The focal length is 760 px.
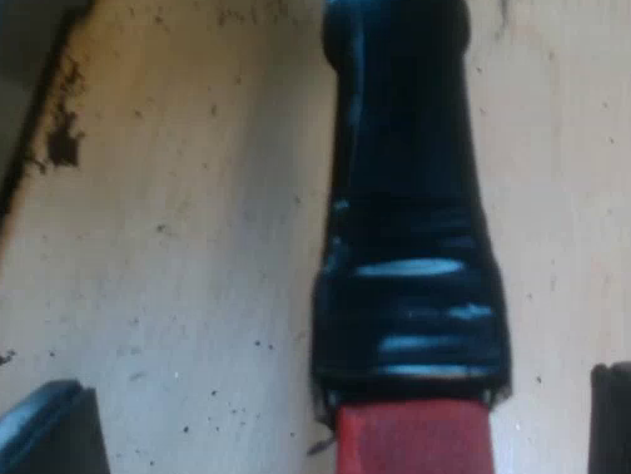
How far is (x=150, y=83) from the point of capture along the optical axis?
302 millimetres

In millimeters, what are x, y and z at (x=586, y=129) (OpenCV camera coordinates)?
(102, -40, 287)

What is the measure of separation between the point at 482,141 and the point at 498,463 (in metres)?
0.117

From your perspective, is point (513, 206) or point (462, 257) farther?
point (513, 206)

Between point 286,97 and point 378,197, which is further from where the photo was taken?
point 286,97

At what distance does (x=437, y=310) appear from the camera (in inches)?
4.14

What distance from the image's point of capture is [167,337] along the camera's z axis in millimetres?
260

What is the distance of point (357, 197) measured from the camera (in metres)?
0.115

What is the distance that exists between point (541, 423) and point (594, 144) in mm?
107

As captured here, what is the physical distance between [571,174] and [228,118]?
13.0 cm

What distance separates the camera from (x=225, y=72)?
0.303 meters

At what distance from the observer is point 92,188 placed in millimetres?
284

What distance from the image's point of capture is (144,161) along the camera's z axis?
28.8 centimetres

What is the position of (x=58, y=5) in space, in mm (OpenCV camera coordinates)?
(-94, -84, 281)

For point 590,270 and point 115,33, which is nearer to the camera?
point 590,270

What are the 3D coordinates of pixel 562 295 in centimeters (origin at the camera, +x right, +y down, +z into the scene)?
(8.5, 2.0, 26.2)

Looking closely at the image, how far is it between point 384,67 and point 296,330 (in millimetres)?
148

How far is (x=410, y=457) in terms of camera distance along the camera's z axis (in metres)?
0.098

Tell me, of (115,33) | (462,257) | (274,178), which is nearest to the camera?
(462,257)

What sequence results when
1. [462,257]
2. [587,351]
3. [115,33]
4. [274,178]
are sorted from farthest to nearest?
[115,33]
[274,178]
[587,351]
[462,257]

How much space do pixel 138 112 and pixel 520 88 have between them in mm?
148

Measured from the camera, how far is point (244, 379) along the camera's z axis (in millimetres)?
254

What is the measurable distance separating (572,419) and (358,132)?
6.48 inches
